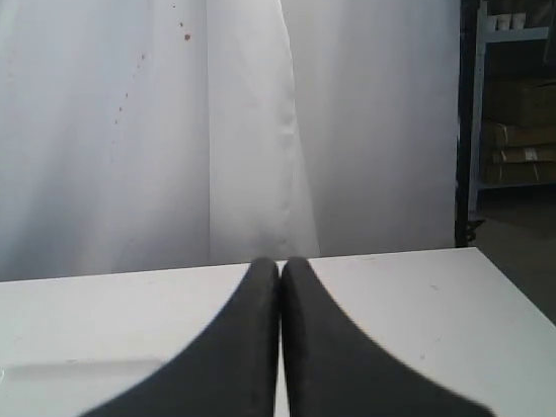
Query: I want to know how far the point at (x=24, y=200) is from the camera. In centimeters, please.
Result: 84.0 cm
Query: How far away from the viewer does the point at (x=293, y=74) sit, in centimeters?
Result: 82.8 cm
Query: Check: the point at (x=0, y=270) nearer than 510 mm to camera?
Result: no
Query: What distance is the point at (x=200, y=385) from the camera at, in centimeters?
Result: 6.6 cm
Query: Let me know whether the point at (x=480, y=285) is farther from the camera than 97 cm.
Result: no
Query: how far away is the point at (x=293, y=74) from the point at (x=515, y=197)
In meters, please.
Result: 2.607 m
